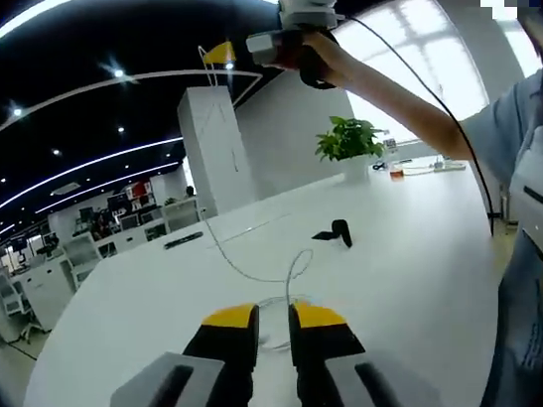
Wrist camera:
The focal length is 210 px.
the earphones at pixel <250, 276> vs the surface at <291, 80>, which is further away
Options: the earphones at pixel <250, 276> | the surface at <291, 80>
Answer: the surface at <291, 80>
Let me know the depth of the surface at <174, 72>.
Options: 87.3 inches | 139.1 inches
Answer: 87.3 inches
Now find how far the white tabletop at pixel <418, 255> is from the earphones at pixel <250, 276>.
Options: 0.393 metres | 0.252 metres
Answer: 0.252 metres
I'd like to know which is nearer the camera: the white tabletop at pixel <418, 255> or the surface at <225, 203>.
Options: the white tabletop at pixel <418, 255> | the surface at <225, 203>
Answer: the white tabletop at pixel <418, 255>
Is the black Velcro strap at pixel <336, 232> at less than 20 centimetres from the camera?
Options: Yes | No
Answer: No
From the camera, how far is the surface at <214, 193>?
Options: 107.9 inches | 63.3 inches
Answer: 107.9 inches
